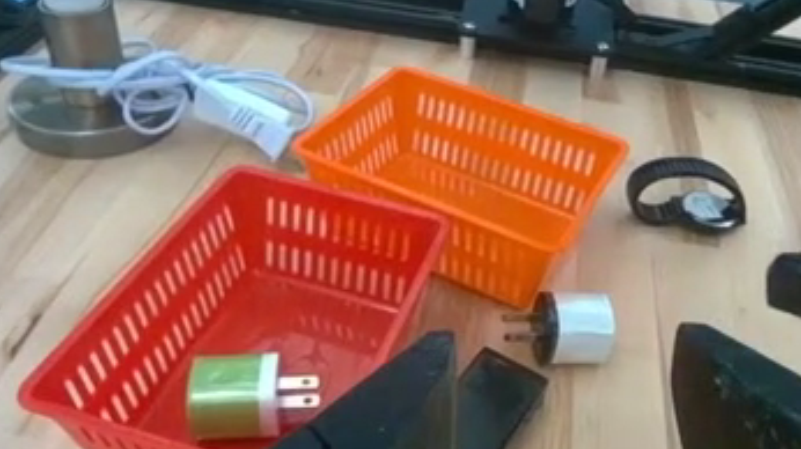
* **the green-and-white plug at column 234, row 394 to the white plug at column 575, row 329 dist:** 15.2 cm.
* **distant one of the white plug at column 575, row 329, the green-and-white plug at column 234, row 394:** The white plug.
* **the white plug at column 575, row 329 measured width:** 3.4 cm.
